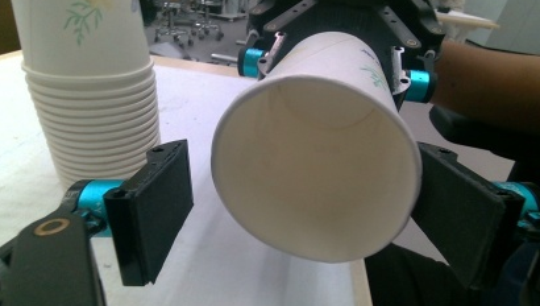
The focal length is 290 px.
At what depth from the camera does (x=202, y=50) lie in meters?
2.876

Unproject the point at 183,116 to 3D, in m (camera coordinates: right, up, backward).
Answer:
(-0.106, 0.045, -0.353)

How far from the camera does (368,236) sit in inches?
3.91

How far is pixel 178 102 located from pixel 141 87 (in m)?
0.211

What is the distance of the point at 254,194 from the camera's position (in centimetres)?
12.0

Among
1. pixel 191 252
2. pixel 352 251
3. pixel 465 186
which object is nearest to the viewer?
pixel 465 186

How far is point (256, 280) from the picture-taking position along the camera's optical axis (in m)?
0.179

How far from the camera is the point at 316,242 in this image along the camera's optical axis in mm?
110

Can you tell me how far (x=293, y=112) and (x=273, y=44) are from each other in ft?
0.145

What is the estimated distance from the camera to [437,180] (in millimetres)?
87

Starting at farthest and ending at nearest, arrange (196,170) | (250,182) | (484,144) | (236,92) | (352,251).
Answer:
(236,92)
(484,144)
(196,170)
(250,182)
(352,251)

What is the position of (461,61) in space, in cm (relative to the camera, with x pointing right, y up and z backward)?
(19.4, 9.3, -28.7)

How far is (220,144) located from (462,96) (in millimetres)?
308

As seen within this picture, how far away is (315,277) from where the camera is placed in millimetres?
186

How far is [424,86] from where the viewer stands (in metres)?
0.136

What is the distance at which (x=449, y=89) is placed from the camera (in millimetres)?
301

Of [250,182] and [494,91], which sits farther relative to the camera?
[494,91]

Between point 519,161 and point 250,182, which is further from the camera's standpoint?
point 519,161

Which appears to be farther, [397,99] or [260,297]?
[260,297]

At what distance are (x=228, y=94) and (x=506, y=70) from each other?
1.096ft

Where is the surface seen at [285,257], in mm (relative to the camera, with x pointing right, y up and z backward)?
(10, -72, -197)

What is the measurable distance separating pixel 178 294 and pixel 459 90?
1.056ft

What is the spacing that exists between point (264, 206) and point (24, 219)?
7.34 inches
